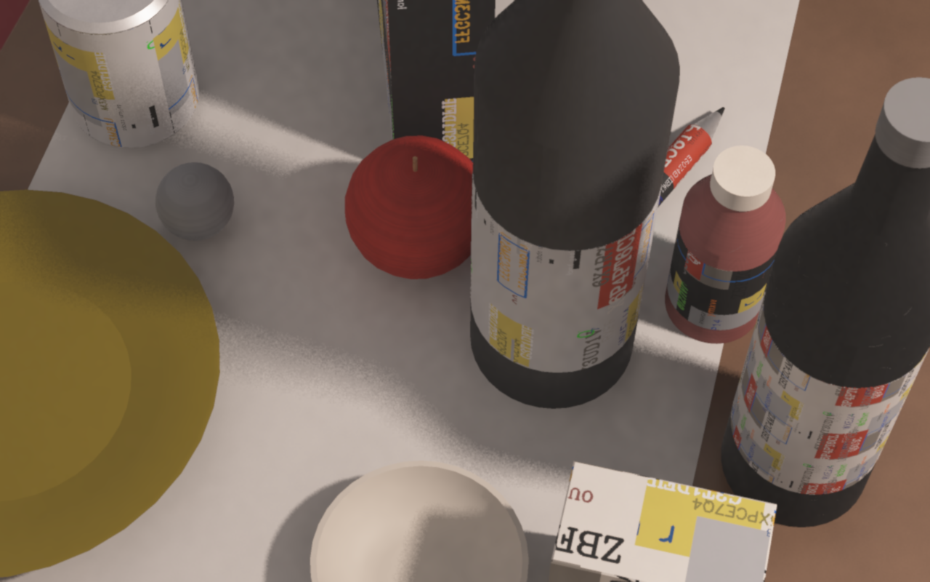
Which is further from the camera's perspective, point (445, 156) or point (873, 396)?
point (445, 156)

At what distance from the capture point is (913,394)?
0.95m

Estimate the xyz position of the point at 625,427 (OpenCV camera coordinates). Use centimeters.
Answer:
(8.4, 7.1, 94.3)

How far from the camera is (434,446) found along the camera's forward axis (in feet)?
3.07

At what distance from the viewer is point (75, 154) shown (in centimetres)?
103.0

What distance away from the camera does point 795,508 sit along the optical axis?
2.938ft

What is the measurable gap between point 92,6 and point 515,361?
0.29 meters

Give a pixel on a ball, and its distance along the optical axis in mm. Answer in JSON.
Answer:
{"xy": [194, 201], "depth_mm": 967}

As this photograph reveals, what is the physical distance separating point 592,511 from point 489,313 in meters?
0.13

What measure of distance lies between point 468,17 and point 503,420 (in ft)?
0.69

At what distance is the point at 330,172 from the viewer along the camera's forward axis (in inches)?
40.36

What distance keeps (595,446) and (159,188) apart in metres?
0.27

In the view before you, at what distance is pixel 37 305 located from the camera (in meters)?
0.97

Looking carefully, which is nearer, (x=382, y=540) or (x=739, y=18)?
(x=382, y=540)

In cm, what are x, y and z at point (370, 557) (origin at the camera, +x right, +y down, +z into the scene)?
(-4.7, 13.3, 90.0)

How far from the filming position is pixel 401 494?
0.91m

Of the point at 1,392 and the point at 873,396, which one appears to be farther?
the point at 1,392

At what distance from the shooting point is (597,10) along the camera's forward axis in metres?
0.72
